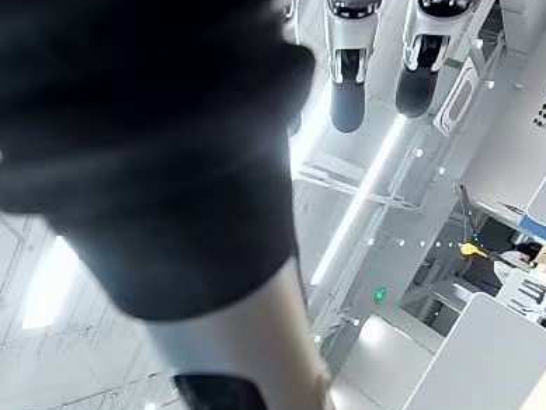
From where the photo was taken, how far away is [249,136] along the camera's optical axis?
0.06 meters

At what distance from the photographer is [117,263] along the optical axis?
0.06 meters

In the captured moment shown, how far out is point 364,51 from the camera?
0.17 m

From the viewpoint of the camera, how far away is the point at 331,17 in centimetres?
14.9

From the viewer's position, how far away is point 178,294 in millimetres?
65

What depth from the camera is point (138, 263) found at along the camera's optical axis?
6.3 cm

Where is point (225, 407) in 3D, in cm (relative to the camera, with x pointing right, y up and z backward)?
(-0.8, -3.4, -7.0)

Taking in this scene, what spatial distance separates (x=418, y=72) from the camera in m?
0.18

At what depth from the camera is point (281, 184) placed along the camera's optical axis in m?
0.07

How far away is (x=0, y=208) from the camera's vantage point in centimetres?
6.1

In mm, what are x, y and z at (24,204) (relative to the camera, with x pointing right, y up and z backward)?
(-33, 0, -59)

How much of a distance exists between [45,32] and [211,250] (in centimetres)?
3.3

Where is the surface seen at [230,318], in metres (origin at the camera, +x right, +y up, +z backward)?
(-0.007, -0.018, -0.068)

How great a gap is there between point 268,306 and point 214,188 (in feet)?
0.08

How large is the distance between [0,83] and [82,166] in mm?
13
